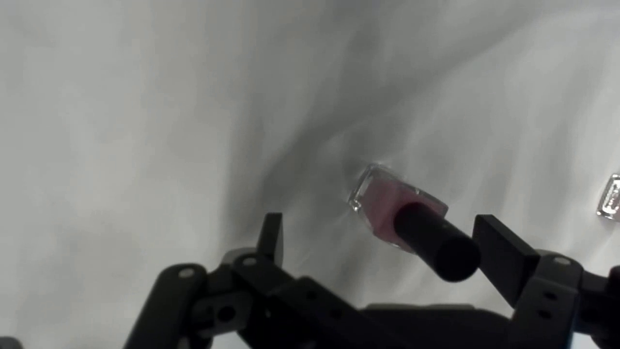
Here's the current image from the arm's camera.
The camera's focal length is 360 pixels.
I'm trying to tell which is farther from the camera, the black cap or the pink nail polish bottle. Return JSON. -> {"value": "pink nail polish bottle"}
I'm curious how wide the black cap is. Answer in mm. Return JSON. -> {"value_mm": 17}
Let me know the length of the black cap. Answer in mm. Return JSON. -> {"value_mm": 38}
